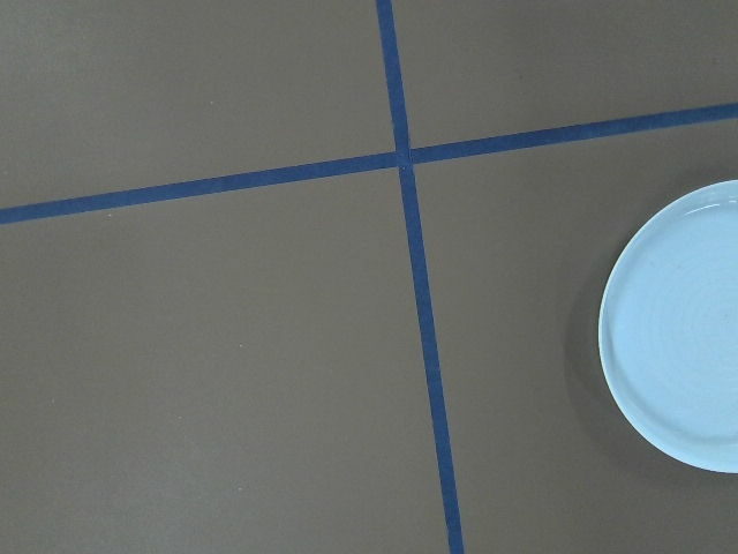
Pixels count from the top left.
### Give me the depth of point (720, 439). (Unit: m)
The camera is 0.36 metres from point (720, 439).

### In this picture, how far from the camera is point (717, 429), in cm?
Depth: 36 centimetres.

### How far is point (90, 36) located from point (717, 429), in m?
approx 0.49 metres

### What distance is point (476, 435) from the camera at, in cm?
Point (476, 435) sits about 37 centimetres away.

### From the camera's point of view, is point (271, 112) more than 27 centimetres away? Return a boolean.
true

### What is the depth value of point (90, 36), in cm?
Its depth is about 35 centimetres.

